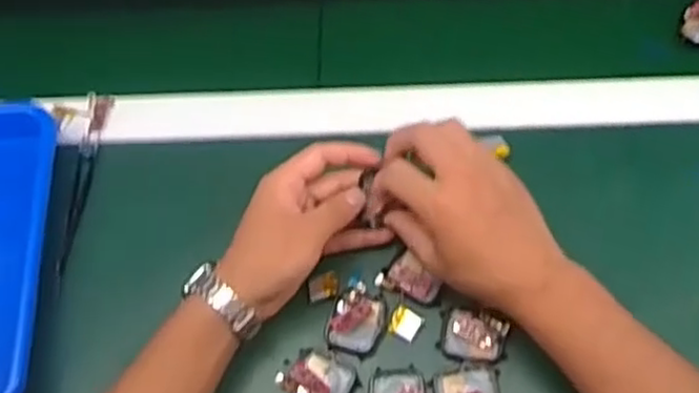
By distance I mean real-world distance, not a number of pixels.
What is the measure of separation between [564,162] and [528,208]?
0.107 m

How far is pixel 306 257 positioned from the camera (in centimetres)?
50.7

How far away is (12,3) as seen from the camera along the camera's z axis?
121.4 centimetres

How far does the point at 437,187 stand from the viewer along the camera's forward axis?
0.481 meters

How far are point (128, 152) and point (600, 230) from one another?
38.1 cm

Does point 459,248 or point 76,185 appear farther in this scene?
point 76,185

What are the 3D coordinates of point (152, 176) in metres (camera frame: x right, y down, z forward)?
(-0.165, -0.017, 0.645)

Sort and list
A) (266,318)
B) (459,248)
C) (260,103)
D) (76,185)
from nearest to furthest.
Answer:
(459,248)
(266,318)
(76,185)
(260,103)

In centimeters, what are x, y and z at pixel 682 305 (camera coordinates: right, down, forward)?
(24.2, 7.9, 54.0)

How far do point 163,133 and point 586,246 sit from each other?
0.353m

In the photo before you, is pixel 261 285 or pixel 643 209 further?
pixel 643 209

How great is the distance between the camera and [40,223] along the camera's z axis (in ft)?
1.834

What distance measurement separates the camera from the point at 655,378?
434 mm

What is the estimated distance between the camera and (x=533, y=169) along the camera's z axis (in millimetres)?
573

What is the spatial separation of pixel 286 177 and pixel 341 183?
4.1 centimetres

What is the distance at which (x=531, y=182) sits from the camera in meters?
0.573

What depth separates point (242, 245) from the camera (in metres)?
0.496

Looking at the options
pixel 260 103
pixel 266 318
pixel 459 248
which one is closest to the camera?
pixel 459 248

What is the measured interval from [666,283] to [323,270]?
253 mm

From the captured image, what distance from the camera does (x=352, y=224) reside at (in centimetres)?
54.0

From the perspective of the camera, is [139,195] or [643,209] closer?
[643,209]

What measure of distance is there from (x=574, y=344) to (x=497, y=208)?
3.73 inches

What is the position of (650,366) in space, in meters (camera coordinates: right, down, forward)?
(0.178, 0.100, 0.439)
